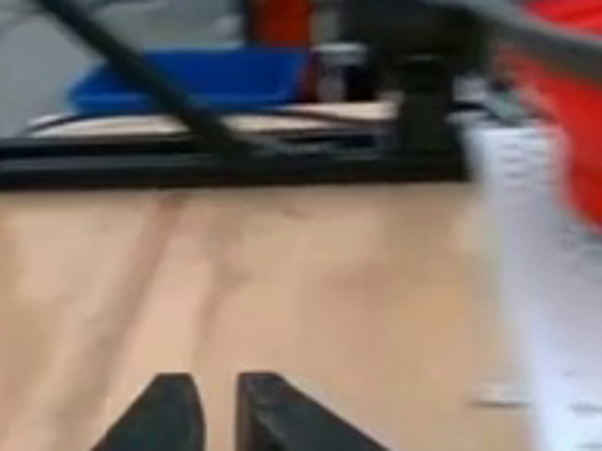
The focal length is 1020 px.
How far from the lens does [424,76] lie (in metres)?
0.762

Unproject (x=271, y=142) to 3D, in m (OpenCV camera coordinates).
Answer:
(-0.026, -0.065, 0.800)

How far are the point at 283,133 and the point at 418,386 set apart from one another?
35.6 centimetres

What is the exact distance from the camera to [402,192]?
2.476 feet

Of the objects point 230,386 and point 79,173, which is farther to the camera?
point 79,173

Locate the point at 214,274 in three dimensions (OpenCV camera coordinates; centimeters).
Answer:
(-5.7, 3.1, 64.8)

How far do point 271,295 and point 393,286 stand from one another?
0.073 m

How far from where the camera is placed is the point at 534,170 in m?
0.415

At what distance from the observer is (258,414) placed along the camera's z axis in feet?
0.300

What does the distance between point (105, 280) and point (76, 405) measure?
14.5 centimetres

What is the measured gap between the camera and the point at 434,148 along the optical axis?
0.774 meters

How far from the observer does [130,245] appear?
27.33 inches

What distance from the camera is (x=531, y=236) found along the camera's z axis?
0.365 meters

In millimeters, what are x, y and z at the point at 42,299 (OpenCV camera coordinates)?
(-165, 47, 626)

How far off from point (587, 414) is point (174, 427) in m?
0.204

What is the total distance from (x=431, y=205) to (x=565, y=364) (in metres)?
0.439

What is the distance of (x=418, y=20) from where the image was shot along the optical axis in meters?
0.724

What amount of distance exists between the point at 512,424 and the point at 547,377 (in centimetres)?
21.6

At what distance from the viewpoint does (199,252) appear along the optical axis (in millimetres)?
679
